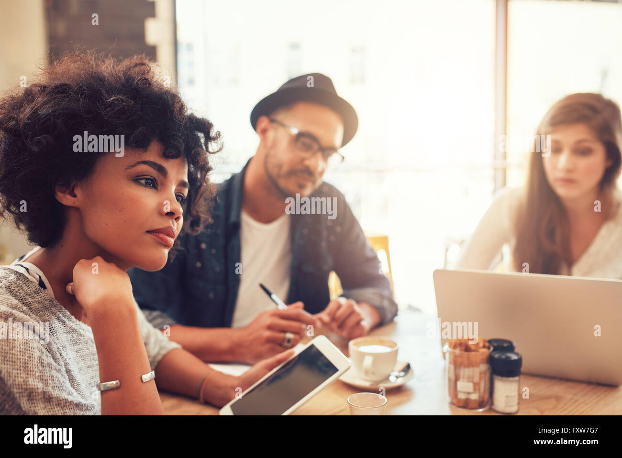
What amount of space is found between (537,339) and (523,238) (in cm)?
87

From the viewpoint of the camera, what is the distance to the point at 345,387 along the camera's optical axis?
0.97 m

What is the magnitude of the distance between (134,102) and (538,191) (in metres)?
1.57

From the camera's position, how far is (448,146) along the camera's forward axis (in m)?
4.20

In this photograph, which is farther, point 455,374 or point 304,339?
point 304,339

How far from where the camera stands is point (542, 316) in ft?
3.10

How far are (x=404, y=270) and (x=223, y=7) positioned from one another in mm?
2987

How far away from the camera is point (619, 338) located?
90 cm

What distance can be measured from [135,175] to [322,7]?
3.89 m

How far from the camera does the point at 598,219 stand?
170 centimetres

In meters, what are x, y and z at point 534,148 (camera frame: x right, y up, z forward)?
(0.88, 0.31, 1.72)

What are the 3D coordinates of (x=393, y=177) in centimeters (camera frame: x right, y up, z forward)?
(82, 51, 436)

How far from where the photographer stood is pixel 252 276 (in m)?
1.67

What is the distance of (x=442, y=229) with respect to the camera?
4.52 m

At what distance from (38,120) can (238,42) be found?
392 centimetres

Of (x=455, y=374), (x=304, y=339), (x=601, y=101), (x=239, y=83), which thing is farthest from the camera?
(x=239, y=83)

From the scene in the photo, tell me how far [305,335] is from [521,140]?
4.13 feet

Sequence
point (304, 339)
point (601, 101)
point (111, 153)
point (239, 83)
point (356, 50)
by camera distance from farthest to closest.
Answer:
point (356, 50) → point (239, 83) → point (601, 101) → point (304, 339) → point (111, 153)

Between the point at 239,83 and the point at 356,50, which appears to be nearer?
the point at 239,83

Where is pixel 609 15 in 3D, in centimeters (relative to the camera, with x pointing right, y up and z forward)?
(250, 179, 367)

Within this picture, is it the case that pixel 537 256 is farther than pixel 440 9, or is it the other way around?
pixel 440 9

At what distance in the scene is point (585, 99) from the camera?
1.58 meters

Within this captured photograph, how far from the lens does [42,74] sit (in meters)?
0.83
